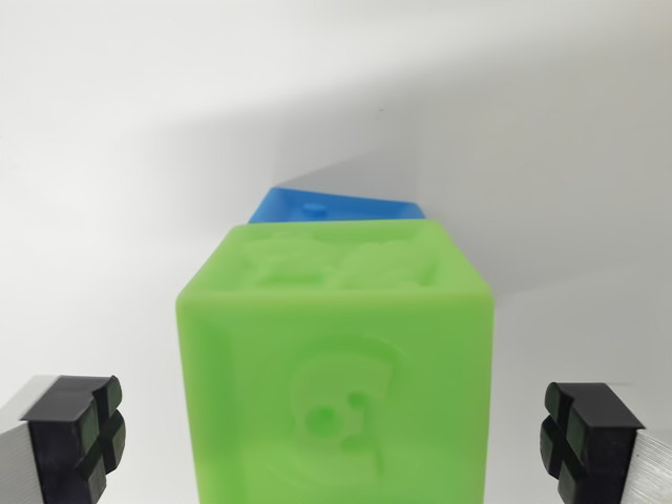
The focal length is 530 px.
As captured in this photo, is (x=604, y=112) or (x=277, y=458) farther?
(x=604, y=112)

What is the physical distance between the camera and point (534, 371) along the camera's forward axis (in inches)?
8.21

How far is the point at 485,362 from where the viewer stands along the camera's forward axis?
0.312 feet

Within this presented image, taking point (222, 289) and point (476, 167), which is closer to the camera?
point (222, 289)

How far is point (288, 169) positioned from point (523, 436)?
0.142m

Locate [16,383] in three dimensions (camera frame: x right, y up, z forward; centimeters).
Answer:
(-13.0, -5.1, 21.1)

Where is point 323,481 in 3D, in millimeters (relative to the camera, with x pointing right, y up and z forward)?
(-4, -44, 102)

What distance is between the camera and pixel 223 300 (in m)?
0.092

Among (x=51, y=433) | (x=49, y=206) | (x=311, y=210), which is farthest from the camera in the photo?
(x=49, y=206)

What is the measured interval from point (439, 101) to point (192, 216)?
9.5 centimetres

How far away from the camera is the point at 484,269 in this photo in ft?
0.645

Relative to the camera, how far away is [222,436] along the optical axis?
9.8 cm

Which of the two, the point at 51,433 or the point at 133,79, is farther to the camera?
the point at 133,79

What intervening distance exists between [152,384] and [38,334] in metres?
0.047

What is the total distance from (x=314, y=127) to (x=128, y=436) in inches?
5.73

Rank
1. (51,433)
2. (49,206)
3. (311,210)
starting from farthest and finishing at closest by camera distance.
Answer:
(49,206) > (311,210) > (51,433)

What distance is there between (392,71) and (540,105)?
0.051m

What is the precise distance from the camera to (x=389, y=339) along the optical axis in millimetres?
94

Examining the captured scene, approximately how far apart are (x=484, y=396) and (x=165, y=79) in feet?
0.473

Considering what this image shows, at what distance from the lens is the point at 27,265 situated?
0.647ft

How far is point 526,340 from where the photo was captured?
0.673ft

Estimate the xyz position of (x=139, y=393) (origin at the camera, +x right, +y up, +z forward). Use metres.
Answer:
(-0.081, -0.055, 0.212)

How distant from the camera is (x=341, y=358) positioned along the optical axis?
3.74 inches
